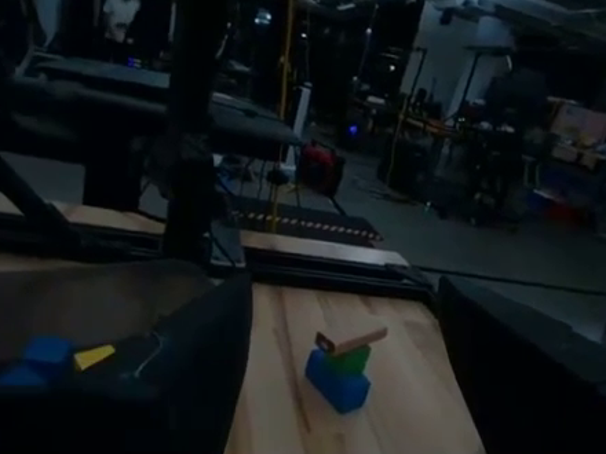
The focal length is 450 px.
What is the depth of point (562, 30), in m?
4.846
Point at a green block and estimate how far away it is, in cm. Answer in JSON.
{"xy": [349, 363], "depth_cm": 41.5}
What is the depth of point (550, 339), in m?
0.071
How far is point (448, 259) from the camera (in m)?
3.323
